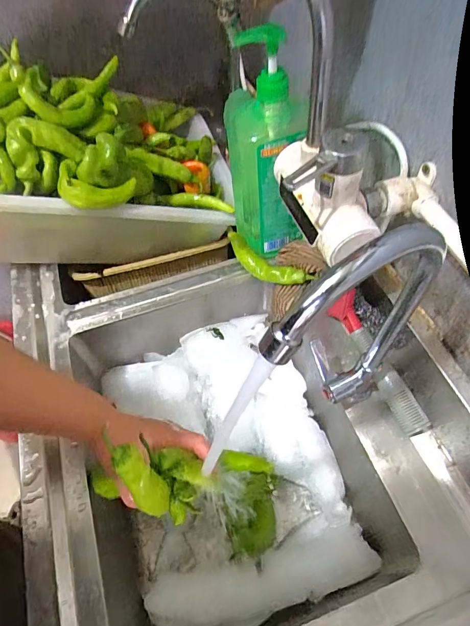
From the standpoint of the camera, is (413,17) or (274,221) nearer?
(413,17)

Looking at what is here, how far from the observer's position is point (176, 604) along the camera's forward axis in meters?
0.480

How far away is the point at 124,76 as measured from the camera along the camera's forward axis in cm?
75.5

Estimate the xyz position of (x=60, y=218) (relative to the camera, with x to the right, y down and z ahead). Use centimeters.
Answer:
(-23.4, -12.7, 52.6)

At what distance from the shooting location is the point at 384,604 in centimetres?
37.1

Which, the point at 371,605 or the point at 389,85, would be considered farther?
the point at 389,85

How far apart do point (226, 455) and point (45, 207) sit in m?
0.381

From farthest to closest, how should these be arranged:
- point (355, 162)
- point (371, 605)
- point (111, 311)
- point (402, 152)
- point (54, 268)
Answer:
point (54, 268) → point (111, 311) → point (402, 152) → point (371, 605) → point (355, 162)

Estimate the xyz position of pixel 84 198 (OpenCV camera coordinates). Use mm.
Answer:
(-195, -148, 510)

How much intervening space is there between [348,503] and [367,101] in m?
0.530

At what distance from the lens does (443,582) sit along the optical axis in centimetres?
38.2

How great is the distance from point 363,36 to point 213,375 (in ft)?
1.616

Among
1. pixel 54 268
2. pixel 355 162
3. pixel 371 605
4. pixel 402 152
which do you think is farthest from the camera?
pixel 54 268

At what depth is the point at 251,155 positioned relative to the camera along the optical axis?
453mm

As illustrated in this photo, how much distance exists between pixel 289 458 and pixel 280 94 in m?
0.479

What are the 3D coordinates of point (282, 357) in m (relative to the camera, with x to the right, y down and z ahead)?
(0.030, 0.028, 0.249)

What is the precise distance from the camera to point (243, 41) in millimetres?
397

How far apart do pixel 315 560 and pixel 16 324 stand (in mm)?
516

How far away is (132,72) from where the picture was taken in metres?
0.748

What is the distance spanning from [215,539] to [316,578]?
0.144 meters

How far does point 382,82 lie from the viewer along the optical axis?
1.417ft

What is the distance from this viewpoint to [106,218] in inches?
21.50
